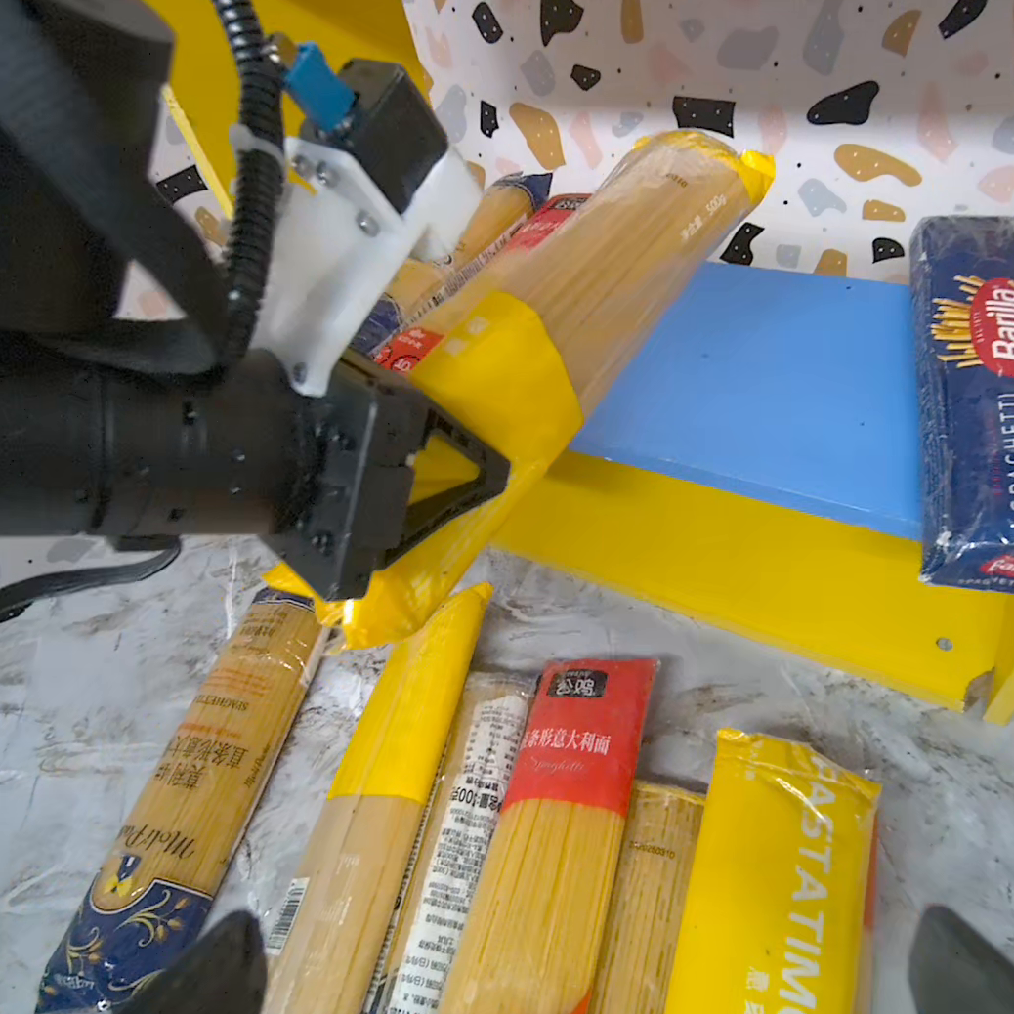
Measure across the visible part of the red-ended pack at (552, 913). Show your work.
Real span: about 6.8 cm
Edge pixels: (475, 898), (603, 923)
Span in the image = sqrt((603 - 475)^2 + (923 - 898)^2) = 130 px
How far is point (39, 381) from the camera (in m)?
0.152
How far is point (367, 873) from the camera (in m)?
0.364
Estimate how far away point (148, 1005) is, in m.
0.074
